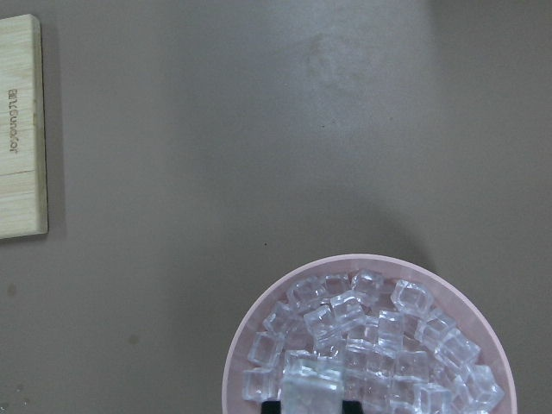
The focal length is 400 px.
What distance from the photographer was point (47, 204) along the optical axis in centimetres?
42.0

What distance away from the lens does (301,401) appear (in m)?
0.153

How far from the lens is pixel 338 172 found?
15.37 inches

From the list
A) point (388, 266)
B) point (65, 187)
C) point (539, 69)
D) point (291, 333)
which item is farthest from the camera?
point (65, 187)

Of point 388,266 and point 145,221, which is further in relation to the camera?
point 145,221

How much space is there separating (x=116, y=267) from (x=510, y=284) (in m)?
0.377

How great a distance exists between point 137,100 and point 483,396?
410 millimetres

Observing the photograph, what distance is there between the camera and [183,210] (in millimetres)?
405

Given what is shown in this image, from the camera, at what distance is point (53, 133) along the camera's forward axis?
432 mm

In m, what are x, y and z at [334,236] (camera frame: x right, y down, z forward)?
(0.055, 0.030, 0.384)

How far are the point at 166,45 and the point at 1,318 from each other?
33.6 centimetres

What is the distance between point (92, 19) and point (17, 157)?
17.2 centimetres

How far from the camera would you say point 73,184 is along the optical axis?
0.422 meters

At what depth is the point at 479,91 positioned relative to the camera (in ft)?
1.256

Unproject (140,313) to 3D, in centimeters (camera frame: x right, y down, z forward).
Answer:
(-13.7, 10.8, 39.9)

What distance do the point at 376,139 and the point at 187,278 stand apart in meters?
0.231

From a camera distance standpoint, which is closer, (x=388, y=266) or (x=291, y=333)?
(x=388, y=266)

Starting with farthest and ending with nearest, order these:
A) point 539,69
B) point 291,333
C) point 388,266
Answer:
point 539,69 → point 291,333 → point 388,266

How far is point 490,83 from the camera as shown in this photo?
0.382 m

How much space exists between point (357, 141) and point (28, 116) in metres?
0.343

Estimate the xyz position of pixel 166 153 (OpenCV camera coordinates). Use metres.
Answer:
(-0.115, -0.055, 0.414)

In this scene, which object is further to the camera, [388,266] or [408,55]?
[408,55]

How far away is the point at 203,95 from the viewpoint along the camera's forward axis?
416 mm
